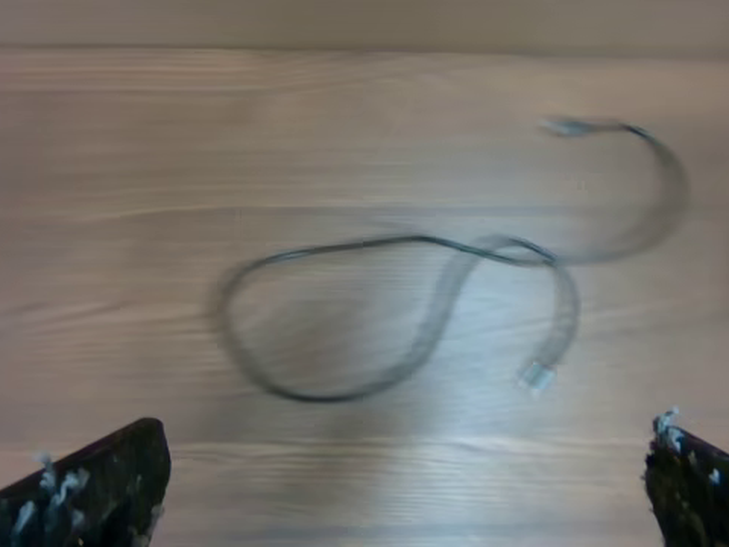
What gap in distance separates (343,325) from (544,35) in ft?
1.12

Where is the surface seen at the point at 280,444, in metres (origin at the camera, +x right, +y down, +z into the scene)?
(-0.072, 0.149, 0.437)

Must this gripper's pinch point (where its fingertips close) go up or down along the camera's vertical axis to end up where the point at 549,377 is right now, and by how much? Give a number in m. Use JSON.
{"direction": "down", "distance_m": 0.061}

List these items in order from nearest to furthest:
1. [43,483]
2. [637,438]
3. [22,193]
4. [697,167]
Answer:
1. [43,483]
2. [637,438]
3. [697,167]
4. [22,193]

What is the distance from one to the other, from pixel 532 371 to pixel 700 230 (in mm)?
221

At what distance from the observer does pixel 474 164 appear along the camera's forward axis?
1.556ft

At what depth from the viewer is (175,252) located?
0.47 meters

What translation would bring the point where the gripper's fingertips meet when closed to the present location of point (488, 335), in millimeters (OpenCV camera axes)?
(105, 23, 349)

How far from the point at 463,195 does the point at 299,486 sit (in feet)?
0.99

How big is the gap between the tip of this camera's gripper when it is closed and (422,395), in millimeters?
354

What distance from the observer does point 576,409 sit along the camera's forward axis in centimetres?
42.8

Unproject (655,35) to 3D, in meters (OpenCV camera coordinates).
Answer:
(0.287, -0.235, 0.458)

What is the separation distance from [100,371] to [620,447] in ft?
1.53

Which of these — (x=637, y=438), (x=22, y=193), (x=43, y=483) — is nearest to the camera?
(x=43, y=483)

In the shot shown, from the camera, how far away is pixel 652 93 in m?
0.48

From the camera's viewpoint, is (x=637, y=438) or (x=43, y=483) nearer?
(x=43, y=483)

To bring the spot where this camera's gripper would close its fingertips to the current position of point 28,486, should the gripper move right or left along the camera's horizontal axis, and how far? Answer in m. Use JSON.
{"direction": "left", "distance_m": 0.053}

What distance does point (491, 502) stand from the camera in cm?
41.8

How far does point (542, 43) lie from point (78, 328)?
1.695 feet

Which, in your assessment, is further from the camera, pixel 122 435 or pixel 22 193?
pixel 22 193

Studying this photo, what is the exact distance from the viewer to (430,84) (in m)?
0.49

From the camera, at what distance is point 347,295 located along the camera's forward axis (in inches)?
18.03

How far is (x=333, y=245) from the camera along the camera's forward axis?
46.7 centimetres

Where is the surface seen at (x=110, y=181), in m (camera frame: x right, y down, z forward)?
(-0.238, -0.087, 0.489)

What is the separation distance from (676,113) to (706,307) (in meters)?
0.20

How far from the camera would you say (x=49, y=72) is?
1.684ft

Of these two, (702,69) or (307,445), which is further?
(702,69)
